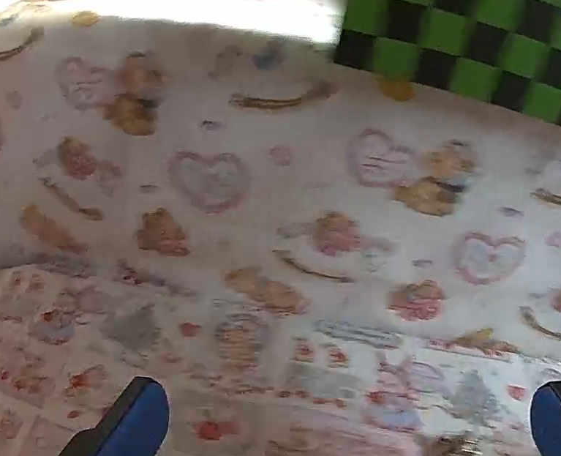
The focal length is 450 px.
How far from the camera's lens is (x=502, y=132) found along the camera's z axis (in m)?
0.156

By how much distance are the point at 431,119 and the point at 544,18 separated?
60 millimetres

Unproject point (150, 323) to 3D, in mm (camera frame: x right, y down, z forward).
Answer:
(-67, 48, 219)

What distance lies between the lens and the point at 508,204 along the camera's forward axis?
6.85 inches

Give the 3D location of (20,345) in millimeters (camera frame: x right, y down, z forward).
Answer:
(-136, 57, 199)

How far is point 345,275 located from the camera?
213 mm

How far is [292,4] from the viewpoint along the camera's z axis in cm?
19.3

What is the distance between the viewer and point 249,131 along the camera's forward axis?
0.177m

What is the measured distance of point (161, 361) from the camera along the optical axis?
20.1 centimetres

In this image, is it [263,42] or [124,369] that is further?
[124,369]

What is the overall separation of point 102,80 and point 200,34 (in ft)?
0.161

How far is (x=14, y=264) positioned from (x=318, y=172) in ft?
0.663

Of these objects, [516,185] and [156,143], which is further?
[156,143]

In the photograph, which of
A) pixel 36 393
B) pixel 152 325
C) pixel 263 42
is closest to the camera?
pixel 263 42

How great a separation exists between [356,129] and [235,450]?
13.7 cm

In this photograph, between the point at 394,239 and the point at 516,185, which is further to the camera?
the point at 394,239

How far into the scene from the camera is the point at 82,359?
195 millimetres

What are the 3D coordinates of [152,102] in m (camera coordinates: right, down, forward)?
(-0.054, -0.052, 0.178)

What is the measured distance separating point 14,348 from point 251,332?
0.127m

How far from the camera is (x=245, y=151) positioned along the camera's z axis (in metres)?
0.183

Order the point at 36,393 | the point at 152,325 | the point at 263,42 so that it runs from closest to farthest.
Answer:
the point at 263,42
the point at 36,393
the point at 152,325

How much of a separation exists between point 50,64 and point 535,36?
19.1cm

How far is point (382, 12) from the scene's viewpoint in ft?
0.398
